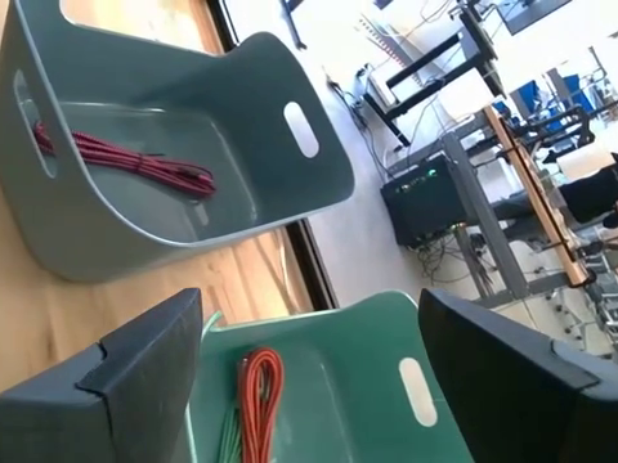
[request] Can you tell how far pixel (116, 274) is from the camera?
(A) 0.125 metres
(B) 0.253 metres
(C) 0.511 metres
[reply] B
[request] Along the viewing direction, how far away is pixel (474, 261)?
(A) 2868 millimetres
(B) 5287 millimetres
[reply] A
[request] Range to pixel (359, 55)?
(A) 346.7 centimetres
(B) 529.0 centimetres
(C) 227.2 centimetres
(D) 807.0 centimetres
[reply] A
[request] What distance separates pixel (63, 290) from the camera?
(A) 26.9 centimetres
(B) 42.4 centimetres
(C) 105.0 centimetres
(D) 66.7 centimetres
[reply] A
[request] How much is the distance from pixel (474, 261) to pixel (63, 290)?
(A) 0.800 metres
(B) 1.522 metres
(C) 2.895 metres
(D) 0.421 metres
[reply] C
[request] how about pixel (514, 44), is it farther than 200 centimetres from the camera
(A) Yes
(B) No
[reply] A
